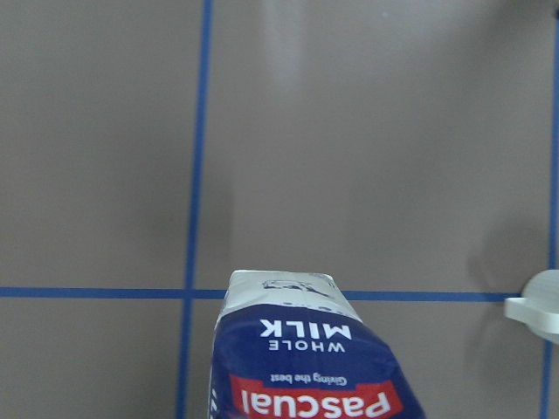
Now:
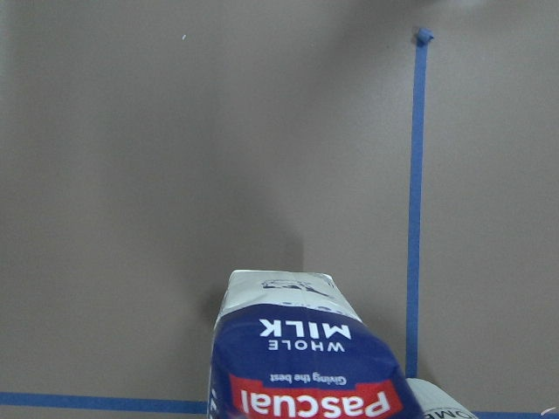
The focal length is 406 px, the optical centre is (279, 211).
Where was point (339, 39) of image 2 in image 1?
[491, 13]
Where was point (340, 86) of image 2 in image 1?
[492, 50]
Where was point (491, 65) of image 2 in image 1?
out of view
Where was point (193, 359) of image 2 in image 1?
[392, 258]
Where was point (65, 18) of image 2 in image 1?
out of view
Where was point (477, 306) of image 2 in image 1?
out of view
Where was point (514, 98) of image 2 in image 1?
out of view
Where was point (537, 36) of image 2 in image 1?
out of view
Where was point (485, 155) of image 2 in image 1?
out of view
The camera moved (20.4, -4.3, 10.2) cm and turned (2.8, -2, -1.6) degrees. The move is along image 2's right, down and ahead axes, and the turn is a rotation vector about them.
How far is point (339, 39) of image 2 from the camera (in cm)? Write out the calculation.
Same point in image 1: (491, 13)
Lens distortion: small
Without the rotation = (491, 13) rotated by (-2.8, 2, 1.6) degrees = (510, 40)
Disparity in x = 510 - 339 = 171 px
Pixels from centre = 510 - 279 = 231 px
Depth = (focal length · move right - pixels from centre · move ahead) / disparity = (406 · 20.4 - 231 · 10.2) / 171 = (8282.4 - 2356.2) / 171 = 5926.2 / 171 = 34.7 cm
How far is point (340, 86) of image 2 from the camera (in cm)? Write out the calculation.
Same point in image 1: (492, 50)
Lens distortion: small
Without the rotation = (492, 50) rotated by (-2.8, 2, 1.6) degrees = (511, 76)
Disparity in x = 511 - 340 = 171 px
Pixels from centre = 511 - 279 = 232 px
Depth = (focal length · move right - pixels from centre · move ahead) / disparity = (406 · 20.4 - 232 · 10.2) / 171 = (8282.4 - 2366.4) / 171 = 5916 / 171 = 34.6 cm
